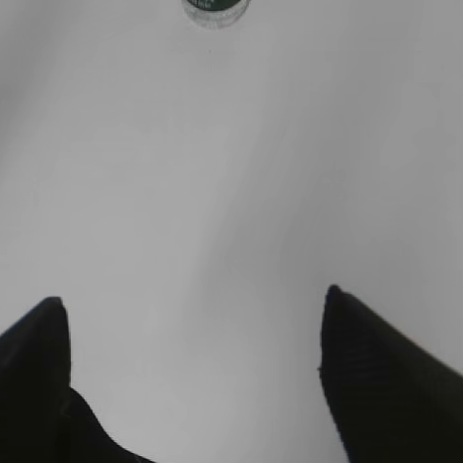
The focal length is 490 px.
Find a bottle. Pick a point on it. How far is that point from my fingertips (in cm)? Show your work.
Where the fingertips would meet: at (195, 323), depth ≈ 12.1 cm
Bottle: at (208, 15), depth ≈ 44.5 cm
Ahead = object depth - fingertip depth = 44.5 - 12.1 = 32.4 cm
Right of the fingertips ≈ 0.9 cm
Down from the fingertips ≈ -21.2 cm
Distance = √(ahead² + right² + down²) = √(32.4² + 0.9² + (-21.2)²) = 38.7 cm
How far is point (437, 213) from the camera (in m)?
0.40
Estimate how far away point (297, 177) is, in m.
0.41
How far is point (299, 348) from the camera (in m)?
0.37
